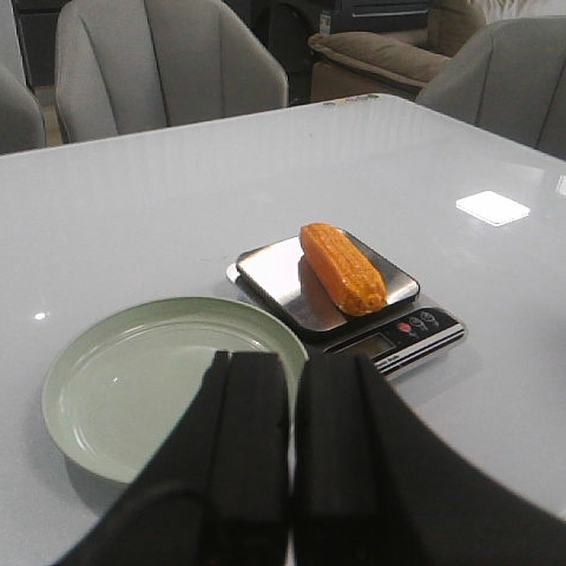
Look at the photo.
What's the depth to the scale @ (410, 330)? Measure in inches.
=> It's 20.0 in away.
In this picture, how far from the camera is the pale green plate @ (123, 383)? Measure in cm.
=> The pale green plate @ (123, 383) sits about 45.4 cm away.
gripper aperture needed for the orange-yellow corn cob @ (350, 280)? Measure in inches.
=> Somewhere near 1.8 in.
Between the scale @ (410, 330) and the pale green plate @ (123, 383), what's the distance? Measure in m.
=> 0.244 m or so.
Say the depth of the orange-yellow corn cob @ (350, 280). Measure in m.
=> It's 0.480 m away.
